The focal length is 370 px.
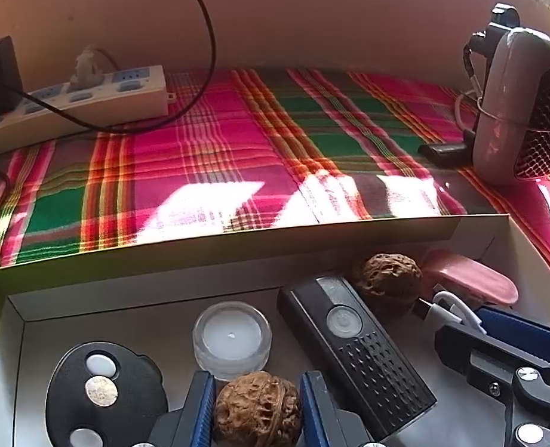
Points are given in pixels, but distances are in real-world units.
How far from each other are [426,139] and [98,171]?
266mm

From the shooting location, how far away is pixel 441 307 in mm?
140

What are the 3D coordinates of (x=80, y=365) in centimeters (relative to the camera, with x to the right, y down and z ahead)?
(-6.1, 4.3, 9.7)

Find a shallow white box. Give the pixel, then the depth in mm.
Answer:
(257, 250), 138 mm

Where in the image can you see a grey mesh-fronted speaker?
(525, 104)

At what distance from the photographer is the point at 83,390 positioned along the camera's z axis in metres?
0.09

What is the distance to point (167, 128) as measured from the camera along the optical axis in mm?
269

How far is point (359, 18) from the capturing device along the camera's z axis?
385 millimetres

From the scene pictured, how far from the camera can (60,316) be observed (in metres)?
0.13

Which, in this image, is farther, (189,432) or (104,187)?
(104,187)

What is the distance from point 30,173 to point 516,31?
35.7 cm

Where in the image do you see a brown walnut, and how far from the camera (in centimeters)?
(257, 416), 9.3 centimeters

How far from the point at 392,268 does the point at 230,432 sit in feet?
0.27

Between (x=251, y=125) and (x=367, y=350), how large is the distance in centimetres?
21.2

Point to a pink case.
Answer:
[472,277]

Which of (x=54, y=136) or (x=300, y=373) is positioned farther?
(x=54, y=136)

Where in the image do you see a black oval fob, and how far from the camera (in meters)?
[100,397], 0.092 meters

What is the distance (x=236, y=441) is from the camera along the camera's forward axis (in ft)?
0.30

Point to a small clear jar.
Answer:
(233, 339)

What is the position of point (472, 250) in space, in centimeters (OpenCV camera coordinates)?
(10.6, 1.1, 17.8)

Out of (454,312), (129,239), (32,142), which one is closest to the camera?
(454,312)

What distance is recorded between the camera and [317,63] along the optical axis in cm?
41.8

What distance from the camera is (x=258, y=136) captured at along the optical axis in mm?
266
